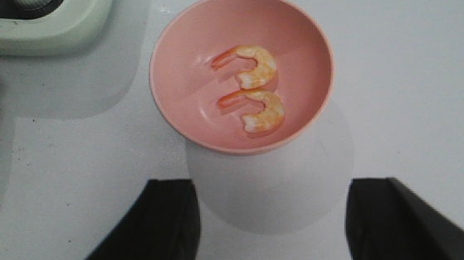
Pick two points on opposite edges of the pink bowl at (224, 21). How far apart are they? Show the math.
True size ≈ 13.3 cm
Edges: (163, 33), (320, 111)
Size in pixels = √((320 − 163)² + (111 − 33)²) = 175 px
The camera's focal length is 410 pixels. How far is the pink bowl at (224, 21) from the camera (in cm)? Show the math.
Distance from the camera = focal length × true size / size in pixels = 410 × 13.3 / 175 = 31.2 cm
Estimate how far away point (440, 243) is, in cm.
8.1
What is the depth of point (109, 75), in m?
0.361
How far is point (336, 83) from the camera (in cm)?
36.1
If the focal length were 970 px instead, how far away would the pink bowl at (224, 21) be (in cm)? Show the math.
Distance from the camera = focal length × true size / size in pixels = 970 × 13.3 / 175 = 73.7 cm
